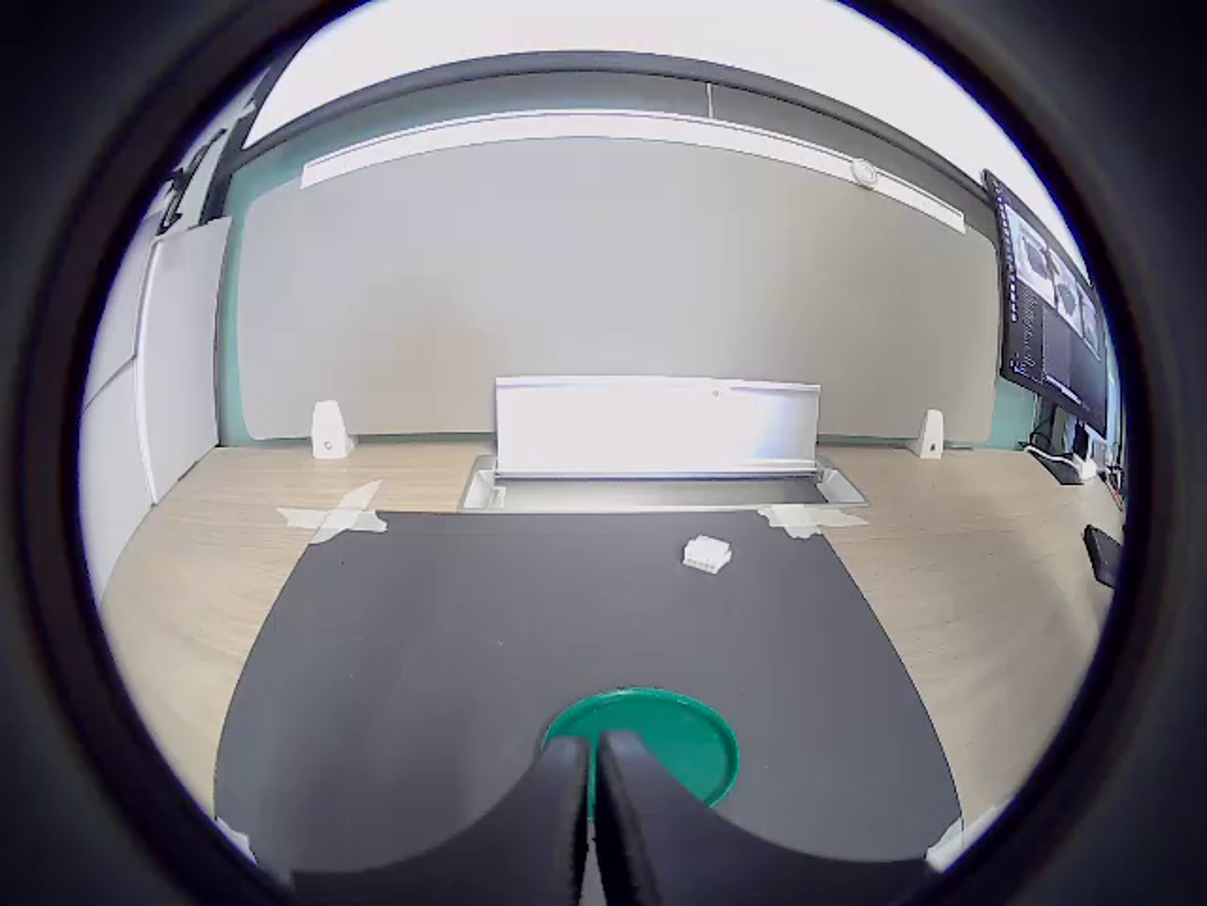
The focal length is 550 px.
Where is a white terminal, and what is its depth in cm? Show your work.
Location: (710, 553)
Edges: (685, 547), (729, 560)
Size in pixels = √((729 − 685)² + (560 − 547)²) = 46 px
Actual size ≈ 3.0 cm
Depth = focal length × actual size / size in pixels = 550 × 3.0 / 46 = 35.9 cm
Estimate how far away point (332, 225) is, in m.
0.40
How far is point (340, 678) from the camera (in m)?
0.22
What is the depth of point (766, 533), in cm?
38.0
